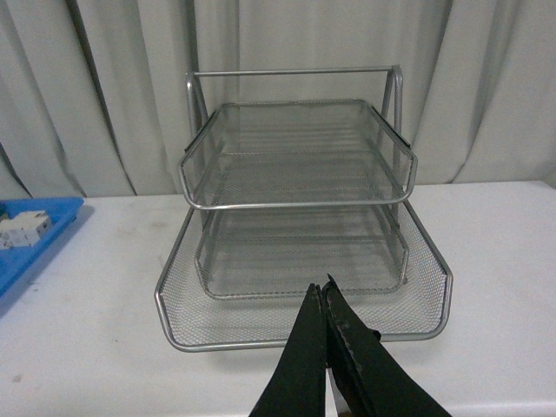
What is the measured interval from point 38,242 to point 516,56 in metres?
0.853

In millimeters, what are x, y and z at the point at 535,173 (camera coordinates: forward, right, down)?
(709, 532, -82)

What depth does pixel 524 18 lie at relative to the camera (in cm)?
53.5

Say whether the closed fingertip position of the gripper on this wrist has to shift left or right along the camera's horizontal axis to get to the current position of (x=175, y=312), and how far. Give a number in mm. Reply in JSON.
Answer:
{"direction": "left", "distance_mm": 101}

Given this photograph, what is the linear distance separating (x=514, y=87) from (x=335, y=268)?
1.478 ft

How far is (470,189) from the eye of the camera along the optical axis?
28.40 inches

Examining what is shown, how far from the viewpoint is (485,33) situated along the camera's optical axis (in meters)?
0.558

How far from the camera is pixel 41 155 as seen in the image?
26.75 inches

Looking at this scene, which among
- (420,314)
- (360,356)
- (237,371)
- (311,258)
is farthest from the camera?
(311,258)

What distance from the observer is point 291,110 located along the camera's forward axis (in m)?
0.630

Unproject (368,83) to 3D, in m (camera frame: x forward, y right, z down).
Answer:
(0.603, 0.158, -0.226)

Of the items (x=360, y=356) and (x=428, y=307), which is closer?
(x=360, y=356)

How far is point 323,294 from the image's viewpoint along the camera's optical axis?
9.0cm

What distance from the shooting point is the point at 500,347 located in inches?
15.52

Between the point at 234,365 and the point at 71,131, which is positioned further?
the point at 71,131

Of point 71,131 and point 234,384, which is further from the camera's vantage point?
point 71,131

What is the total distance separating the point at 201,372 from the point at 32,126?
571mm

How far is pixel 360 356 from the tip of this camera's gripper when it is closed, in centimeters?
3.3

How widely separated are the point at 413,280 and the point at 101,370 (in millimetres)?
357

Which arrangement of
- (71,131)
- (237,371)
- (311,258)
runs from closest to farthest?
(237,371)
(311,258)
(71,131)

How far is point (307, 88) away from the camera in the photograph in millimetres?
609

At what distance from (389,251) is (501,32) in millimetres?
406

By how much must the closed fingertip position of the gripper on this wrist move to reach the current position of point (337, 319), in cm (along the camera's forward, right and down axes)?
(-2.0, 0.6, 0.2)

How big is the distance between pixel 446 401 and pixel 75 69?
715 millimetres

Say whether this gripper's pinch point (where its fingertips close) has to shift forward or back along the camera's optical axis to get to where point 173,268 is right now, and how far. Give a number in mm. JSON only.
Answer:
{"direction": "forward", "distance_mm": 239}

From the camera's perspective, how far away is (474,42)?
1.852 feet

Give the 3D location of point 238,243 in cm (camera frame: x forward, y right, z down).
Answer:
(58.0, -6.7, 5.2)
